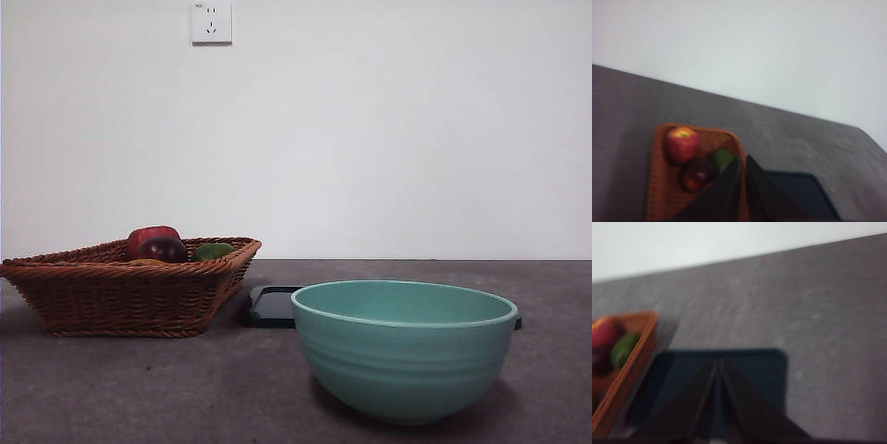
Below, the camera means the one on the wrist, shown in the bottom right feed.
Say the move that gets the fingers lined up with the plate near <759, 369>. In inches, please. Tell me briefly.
Just 2.8 inches to the right and 7.6 inches down.

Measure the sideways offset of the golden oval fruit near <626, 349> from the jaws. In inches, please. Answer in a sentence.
My estimate is 7.0 inches to the left.

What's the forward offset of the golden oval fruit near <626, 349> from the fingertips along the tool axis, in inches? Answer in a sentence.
I'd say 13.6 inches.

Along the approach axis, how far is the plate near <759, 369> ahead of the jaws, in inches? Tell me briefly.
10.7 inches or so.

